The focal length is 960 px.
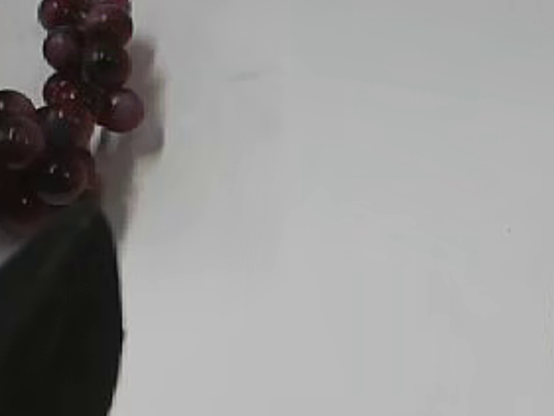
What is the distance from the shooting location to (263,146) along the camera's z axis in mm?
414

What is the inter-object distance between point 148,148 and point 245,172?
4.3cm

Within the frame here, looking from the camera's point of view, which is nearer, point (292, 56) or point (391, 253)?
point (391, 253)

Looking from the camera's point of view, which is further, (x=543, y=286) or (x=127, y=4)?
(x=127, y=4)

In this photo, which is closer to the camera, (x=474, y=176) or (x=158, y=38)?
(x=474, y=176)

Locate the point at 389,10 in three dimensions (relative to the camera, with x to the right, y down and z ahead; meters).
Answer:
(0.053, -0.092, 0.446)

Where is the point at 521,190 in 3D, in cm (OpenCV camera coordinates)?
(9.9, -0.7, 39.0)

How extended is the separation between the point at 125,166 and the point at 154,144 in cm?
1.5

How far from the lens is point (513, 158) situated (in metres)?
0.398

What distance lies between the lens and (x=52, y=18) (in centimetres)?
41.9

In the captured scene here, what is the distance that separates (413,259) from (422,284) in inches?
0.44

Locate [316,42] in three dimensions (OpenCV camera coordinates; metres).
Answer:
(0.018, -0.076, 0.440)

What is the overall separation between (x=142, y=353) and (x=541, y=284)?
151 mm

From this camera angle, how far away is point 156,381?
36.9 centimetres

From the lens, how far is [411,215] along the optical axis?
0.390 metres

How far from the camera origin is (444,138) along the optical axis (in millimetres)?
407

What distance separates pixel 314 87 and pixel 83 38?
0.331 ft

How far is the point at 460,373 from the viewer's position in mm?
357

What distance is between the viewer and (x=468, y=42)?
0.432 meters

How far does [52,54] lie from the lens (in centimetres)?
40.3

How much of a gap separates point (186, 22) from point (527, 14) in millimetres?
160
